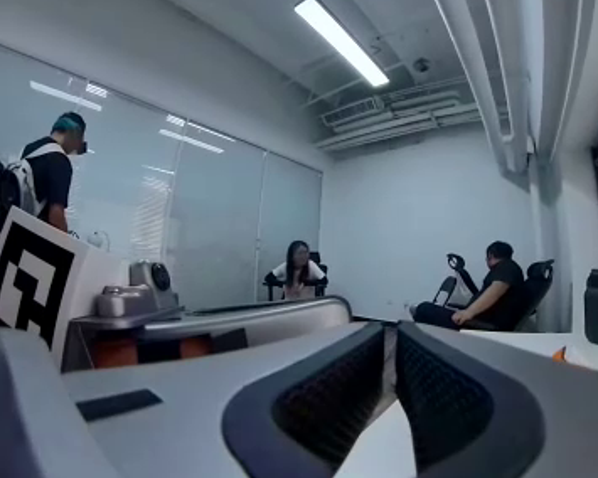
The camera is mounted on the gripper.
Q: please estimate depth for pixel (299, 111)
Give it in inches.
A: That's 148.5 inches.
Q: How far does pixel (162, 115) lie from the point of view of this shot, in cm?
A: Around 258.7 centimetres.
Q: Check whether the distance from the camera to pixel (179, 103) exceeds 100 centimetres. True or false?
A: True.
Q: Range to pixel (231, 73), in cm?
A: I'd estimate 300.0 centimetres.
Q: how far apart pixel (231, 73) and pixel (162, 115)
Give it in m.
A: Looks like 1.073 metres.
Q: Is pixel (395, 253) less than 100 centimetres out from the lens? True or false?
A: False.
